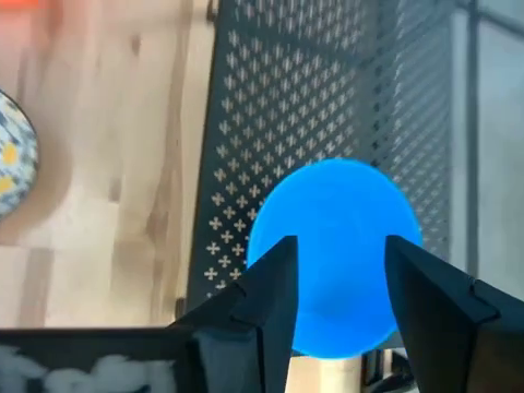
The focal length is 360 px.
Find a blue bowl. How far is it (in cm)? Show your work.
Pixel: (335, 205)
Edge pixels: (295, 171), (385, 339)
Apparent size = sqrt((385 - 295)^2 + (339 - 171)^2) = 191 px
True size: about 12.0 cm
Depth = focal length * true size / apparent size = 360 * 12.0 / 191 = 22.6 cm
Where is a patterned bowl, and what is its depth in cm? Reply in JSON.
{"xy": [3, 146], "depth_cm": 25.9}
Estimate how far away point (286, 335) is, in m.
0.083
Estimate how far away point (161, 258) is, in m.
0.339
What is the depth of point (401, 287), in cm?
9.1
